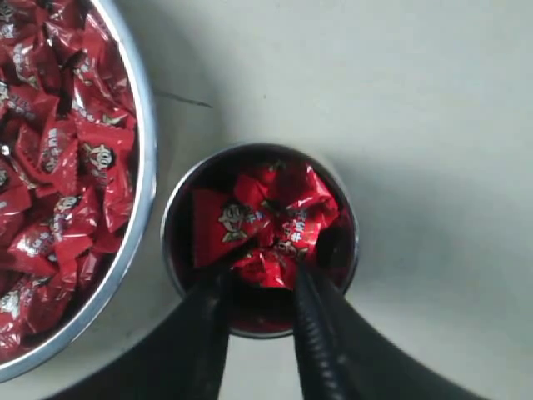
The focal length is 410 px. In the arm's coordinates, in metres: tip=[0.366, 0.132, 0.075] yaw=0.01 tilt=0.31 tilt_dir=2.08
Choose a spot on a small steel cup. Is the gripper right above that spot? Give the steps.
Small steel cup: at (261, 312)
Where the gripper would land: (276, 257)
Offset right in the picture ≈ -0.003 m
Offset up in the picture ≈ -0.018 m
Picture right, in the arm's axes = (cos(yaw), sin(yaw)) = (cos(0.01), sin(0.01)) = (1.000, 0.010)
Picture up, in the arm's axes = (-sin(yaw), cos(yaw)) = (-0.010, 1.000)
Move = offset right × picture right + offset up × picture up = -0.003 × (1.000, 0.010) + (-0.018) × (-0.010, 1.000) = (-0.003, -0.018) m
Target = tip + move = (0.366, 0.132) + (-0.003, -0.018) = (0.363, 0.114) m
Distance to move = √((-0.003)² + (-0.018)²) = 0.018 m
Lined up (within 0.02 m)? 0.018 < 0.02, so yes
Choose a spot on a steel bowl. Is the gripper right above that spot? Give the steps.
Steel bowl: at (72, 328)
Where the gripper would land: (276, 257)
Offset right in the picture ≈ -0.092 m
Offset up in the picture ≈ -0.041 m
Picture right, in the arm's axes = (cos(yaw), sin(yaw)) = (cos(0.01), sin(0.01)) = (1.000, 0.010)
Picture up, in the arm's axes = (-sin(yaw), cos(yaw)) = (-0.010, 1.000)
Move = offset right × picture right + offset up × picture up = -0.092 × (1.000, 0.010) + (-0.041) × (-0.010, 1.000) = (-0.092, -0.042) m
Target = tip + move = (0.366, 0.132) + (-0.092, -0.042) = (0.274, 0.090) m
Distance to move = √((-0.092)² + (-0.042)²) = 0.101 m
Lined up (within 0.02 m)? 0.101 ≥ 0.02, so no
